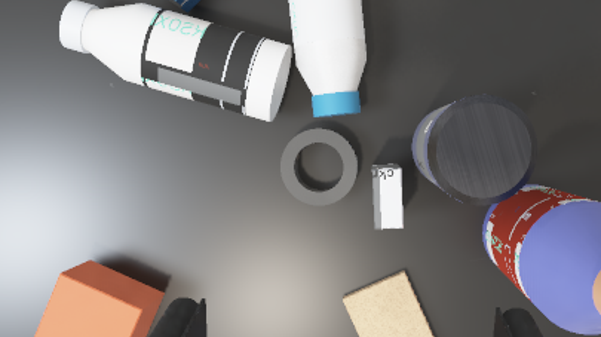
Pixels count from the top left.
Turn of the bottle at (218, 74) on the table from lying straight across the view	16°
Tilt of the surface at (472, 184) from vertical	90°
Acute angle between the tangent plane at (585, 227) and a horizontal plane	64°
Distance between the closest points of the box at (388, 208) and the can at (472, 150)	0.011 m
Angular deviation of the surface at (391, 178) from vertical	90°
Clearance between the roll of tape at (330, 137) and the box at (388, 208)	0.009 m
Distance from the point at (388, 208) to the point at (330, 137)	0.069 m
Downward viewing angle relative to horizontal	84°
